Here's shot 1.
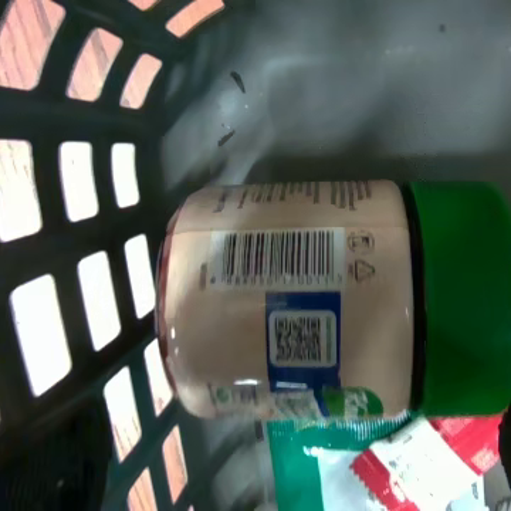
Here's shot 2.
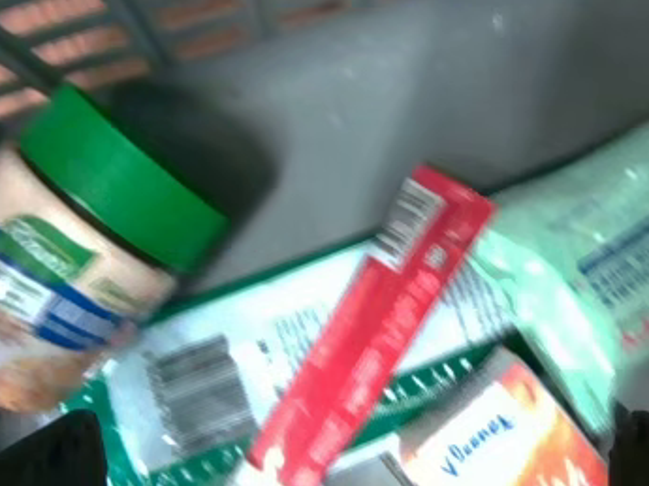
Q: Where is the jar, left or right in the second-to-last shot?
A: right
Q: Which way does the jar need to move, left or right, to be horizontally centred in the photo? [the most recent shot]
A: right
